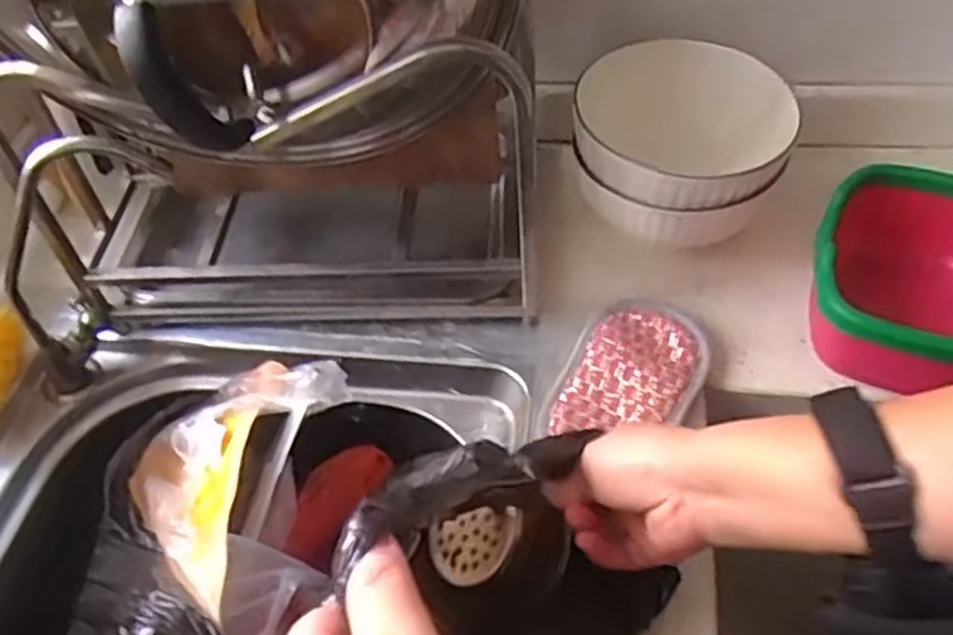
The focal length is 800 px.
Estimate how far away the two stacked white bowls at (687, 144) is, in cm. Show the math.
Edge pixels: (572, 134), (798, 134)
True size ~ 16.8 cm
Apparent size = 798 - 572 = 226 px
Depth = focal length * true size / apparent size = 800 * 16.8 / 226 = 59.5 cm
